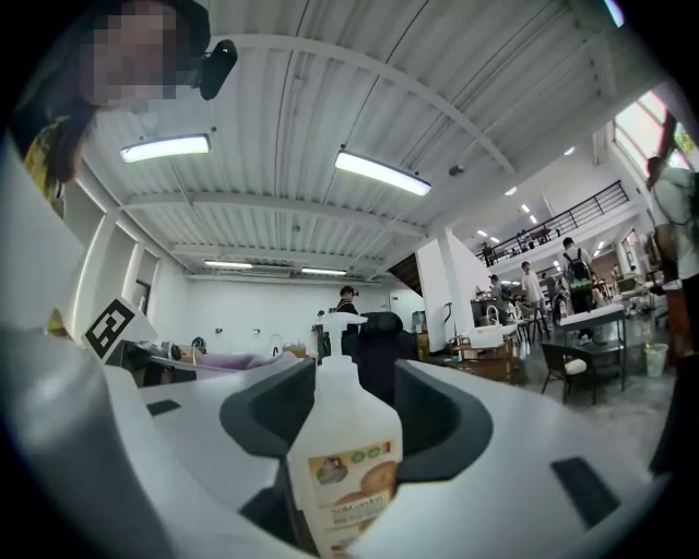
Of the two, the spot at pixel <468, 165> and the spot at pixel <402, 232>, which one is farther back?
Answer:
The spot at pixel <402, 232>.
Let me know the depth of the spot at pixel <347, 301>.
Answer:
2.49 m.
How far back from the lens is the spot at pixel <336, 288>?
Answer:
5.25 m.
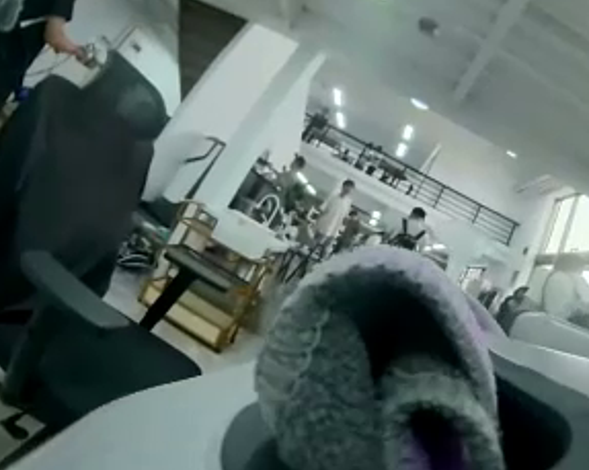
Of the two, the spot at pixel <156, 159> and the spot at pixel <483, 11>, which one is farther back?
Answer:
The spot at pixel <156, 159>.
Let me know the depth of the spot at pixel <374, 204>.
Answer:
4.54 m.
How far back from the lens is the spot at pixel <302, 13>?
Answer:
2.92 m.
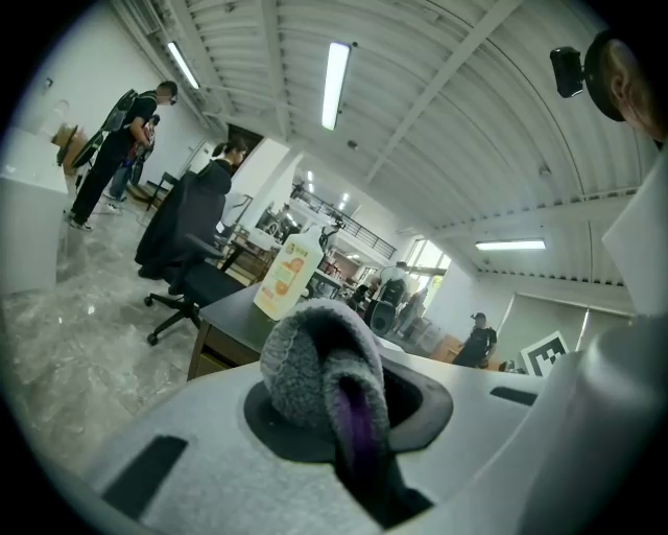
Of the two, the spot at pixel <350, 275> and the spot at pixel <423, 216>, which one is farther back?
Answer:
The spot at pixel <350, 275>.
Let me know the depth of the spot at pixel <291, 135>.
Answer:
2.70 m.
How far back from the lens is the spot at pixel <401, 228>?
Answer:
5.43 m.
